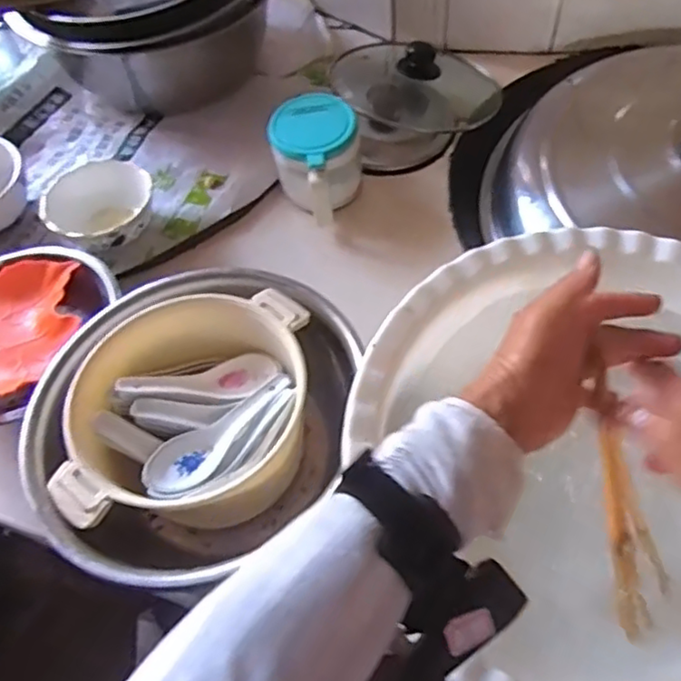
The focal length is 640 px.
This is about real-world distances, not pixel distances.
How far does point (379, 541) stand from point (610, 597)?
267mm

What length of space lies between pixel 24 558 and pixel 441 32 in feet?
3.757

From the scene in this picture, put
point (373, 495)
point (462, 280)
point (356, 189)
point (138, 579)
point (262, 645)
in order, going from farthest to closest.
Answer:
point (356, 189) → point (462, 280) → point (138, 579) → point (373, 495) → point (262, 645)

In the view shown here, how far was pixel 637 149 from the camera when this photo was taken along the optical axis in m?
0.673

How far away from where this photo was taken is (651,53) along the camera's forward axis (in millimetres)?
810

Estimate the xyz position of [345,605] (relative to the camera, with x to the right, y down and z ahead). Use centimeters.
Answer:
(0.4, 10.9, 27.1)

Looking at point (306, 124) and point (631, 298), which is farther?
point (306, 124)

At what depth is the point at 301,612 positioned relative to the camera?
0.263 metres

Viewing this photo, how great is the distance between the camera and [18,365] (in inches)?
24.45

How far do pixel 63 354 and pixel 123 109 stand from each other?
44.7cm

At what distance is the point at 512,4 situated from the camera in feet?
2.712

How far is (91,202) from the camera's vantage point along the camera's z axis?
2.501ft

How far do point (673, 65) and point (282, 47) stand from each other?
54.4 centimetres

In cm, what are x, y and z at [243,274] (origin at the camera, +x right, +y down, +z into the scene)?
(-8.1, -5.8, 55.7)

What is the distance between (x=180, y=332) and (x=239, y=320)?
49mm

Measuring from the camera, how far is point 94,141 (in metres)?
0.850

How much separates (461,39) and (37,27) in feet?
1.760

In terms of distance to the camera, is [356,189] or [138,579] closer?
[138,579]

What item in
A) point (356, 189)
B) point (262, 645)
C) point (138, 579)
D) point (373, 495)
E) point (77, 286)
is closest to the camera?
point (262, 645)

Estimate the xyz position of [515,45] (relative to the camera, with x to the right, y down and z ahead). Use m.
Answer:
(0.253, -0.425, 0.874)

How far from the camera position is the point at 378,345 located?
1.592 feet

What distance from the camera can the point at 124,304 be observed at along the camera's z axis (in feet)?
1.852

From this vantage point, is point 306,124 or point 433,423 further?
point 306,124
